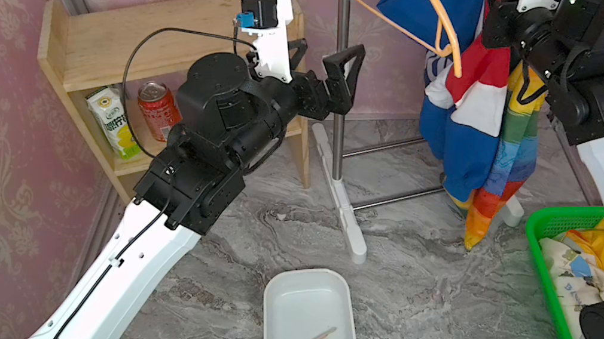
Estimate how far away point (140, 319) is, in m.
0.888
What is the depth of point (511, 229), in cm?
100.3
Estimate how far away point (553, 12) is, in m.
0.558
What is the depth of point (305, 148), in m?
0.959
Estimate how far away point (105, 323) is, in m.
0.401
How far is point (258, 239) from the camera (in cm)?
99.3
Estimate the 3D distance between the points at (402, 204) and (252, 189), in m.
0.362
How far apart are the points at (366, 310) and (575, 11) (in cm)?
65.5
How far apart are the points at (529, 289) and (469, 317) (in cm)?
15.0
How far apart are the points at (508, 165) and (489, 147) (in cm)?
6.1
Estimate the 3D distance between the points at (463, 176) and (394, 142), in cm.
38.3
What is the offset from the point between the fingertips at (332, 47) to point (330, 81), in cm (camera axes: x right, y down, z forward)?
-0.4, 5.7, -7.8
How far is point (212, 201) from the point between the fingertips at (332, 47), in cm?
26.0
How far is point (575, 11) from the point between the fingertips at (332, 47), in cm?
27.2
